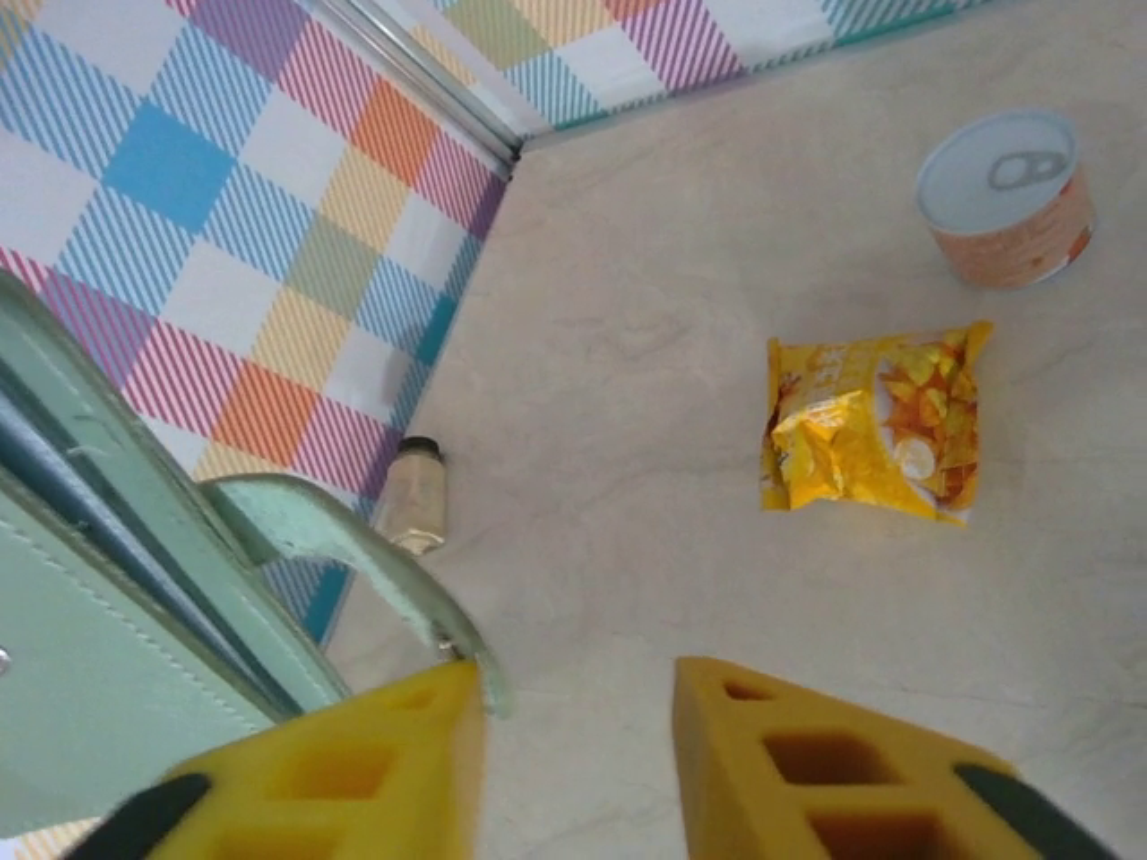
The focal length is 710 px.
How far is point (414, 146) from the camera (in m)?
0.823
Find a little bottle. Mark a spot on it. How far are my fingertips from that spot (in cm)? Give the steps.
Where the fingertips would meet: at (576, 697), depth ≈ 9.3 cm
Little bottle: at (416, 493), depth ≈ 64.2 cm
Ahead = object depth - fingertip depth = 64.2 - 9.3 = 54.9 cm
Right of the fingertips ≈ -13.7 cm
Down from the fingertips ≈ 2.1 cm
Straight-line distance = √(ahead² + right² + down²) = √(54.9² + (-13.7)² + 2.1²) = 56.6 cm
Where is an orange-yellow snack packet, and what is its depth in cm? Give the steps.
Pixel: (879, 427)
Edges: (768, 407), (977, 424)
Size in the image = √((977 - 768)² + (424 - 407)²) = 210 px
Physical size ≈ 10.8 cm
Depth = focal length × physical size / size in the image = 710 × 10.8 / 210 = 36.5 cm
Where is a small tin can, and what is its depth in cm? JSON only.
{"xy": [1004, 197], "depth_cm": 35.9}
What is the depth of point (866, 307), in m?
0.454
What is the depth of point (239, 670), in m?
0.122
